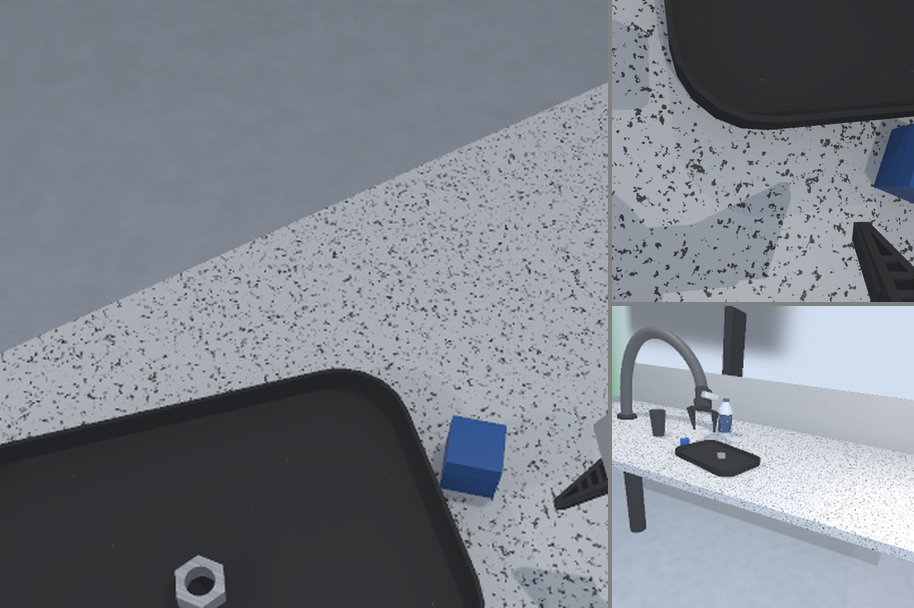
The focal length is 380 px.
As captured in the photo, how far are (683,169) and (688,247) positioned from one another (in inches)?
1.36

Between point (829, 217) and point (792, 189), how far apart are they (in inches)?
0.91

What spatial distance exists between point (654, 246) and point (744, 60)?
93mm

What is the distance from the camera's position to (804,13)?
0.189 meters

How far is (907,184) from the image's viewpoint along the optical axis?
0.162 m

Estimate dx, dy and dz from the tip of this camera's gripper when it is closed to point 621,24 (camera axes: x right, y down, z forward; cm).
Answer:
(-4.7, -8.3, 4.6)

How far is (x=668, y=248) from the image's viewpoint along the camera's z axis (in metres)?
0.168

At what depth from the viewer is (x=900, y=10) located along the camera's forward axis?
200mm

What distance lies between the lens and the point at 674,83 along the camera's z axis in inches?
6.91

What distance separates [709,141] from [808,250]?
69 mm

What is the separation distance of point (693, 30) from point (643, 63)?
27 millimetres

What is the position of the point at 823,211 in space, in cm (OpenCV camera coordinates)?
(2.9, 2.9, 18.4)

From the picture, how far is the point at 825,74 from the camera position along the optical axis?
188mm

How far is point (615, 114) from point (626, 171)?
0.083ft

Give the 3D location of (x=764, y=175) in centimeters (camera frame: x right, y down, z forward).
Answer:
(0.1, 1.2, 18.0)

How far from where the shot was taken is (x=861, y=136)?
7.55 inches

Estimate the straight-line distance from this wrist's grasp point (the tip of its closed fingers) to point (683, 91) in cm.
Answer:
7.5

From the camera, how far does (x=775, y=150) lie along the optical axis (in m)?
0.182

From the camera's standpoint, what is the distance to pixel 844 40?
19.2cm

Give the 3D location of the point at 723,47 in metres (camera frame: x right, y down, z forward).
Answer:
(-0.018, -0.048, 0.179)
